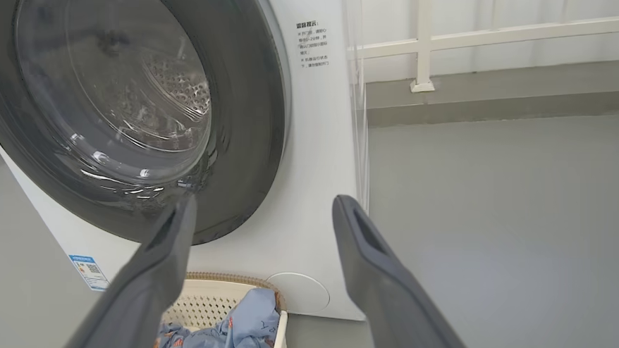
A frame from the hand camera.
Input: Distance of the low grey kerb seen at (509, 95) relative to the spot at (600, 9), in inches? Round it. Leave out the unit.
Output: 13
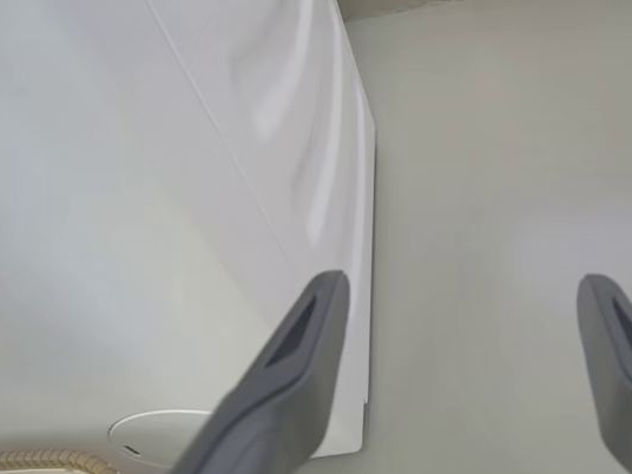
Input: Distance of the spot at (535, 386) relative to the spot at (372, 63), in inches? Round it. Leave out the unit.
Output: 21
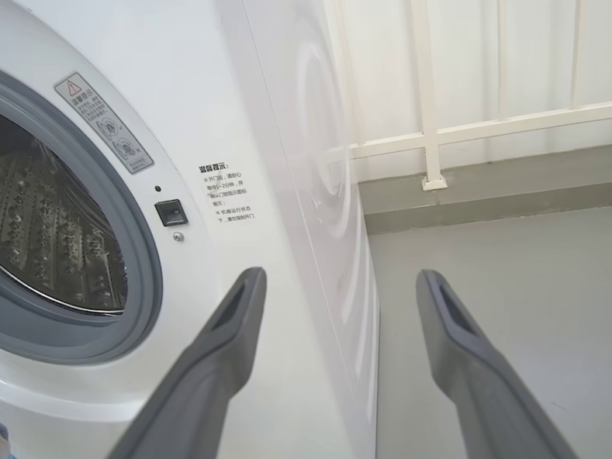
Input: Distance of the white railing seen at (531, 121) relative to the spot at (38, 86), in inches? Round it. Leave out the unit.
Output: 39
